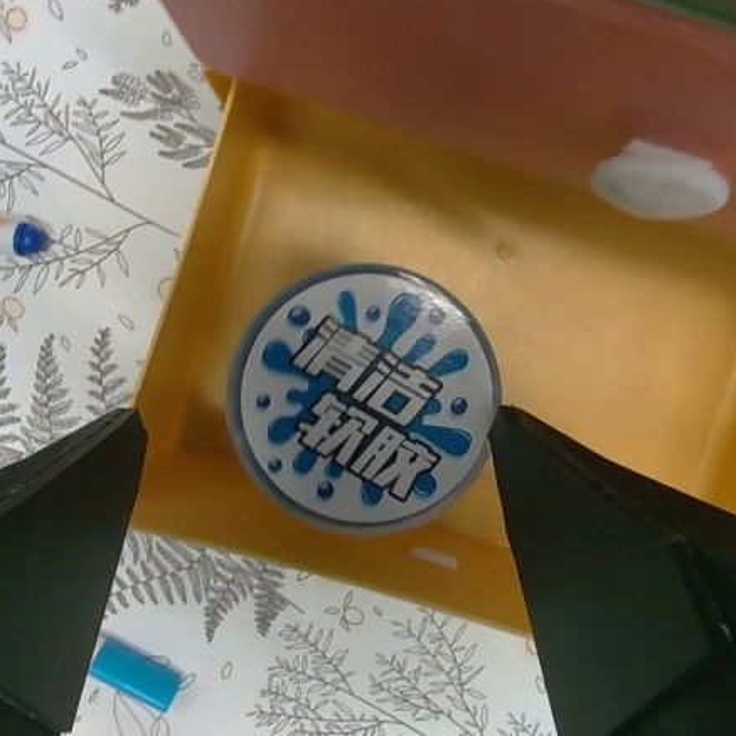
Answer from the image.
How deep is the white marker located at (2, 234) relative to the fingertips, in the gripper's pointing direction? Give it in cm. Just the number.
8.4
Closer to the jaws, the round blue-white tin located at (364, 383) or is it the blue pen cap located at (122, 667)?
round blue-white tin
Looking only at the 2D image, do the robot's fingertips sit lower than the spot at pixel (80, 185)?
yes
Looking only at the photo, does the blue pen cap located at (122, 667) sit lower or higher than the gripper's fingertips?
lower
